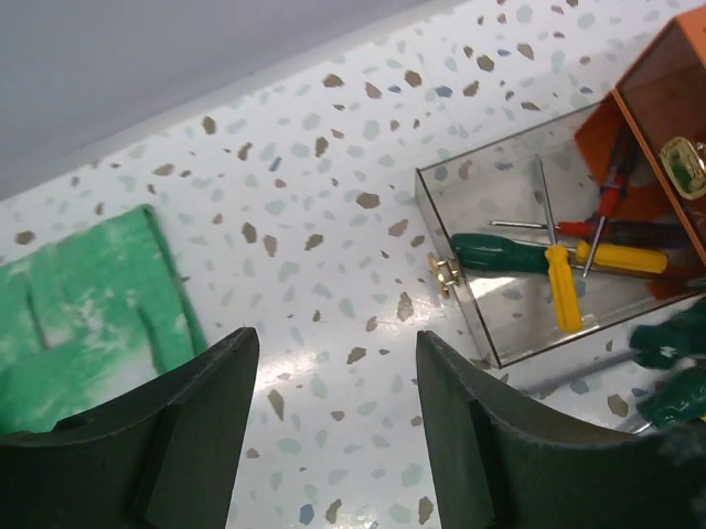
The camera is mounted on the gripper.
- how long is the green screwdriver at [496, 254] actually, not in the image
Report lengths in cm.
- approx. 7.5 centimetres
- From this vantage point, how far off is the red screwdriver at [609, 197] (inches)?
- approx. 13.6 inches
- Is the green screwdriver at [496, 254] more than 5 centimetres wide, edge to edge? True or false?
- false
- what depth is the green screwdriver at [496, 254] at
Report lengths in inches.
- approx. 13.5 inches
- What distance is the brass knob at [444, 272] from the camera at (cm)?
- approx. 34.0 centimetres
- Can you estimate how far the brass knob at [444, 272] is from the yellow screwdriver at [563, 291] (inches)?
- approx. 3.5 inches
